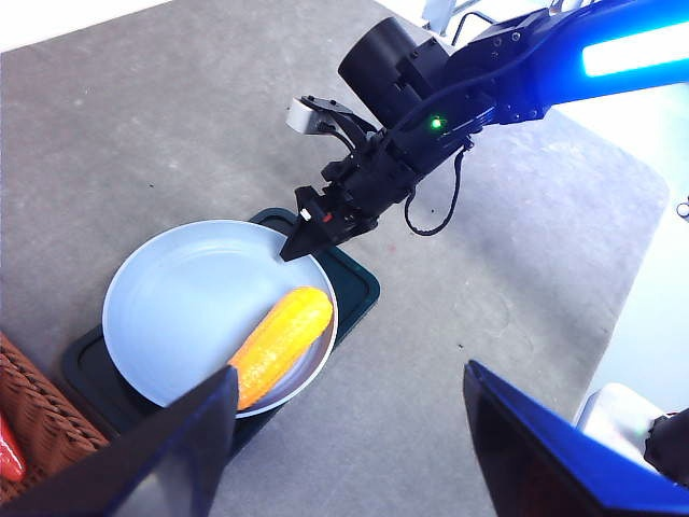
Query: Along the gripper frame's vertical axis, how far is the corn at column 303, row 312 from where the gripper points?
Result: Down 0.127 meters.
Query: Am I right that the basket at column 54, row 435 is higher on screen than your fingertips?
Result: No.
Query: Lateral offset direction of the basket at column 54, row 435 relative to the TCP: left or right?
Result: Left.
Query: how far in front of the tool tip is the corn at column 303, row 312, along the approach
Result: Approximately 0.287 meters.
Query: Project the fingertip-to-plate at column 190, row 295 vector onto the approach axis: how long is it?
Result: Approximately 0.325 meters.
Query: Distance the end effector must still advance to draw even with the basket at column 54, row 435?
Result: Approximately 0.165 meters.
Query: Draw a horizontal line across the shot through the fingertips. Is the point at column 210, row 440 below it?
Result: Yes.
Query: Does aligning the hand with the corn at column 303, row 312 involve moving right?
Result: No.
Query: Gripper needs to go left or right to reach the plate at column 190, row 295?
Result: Left.
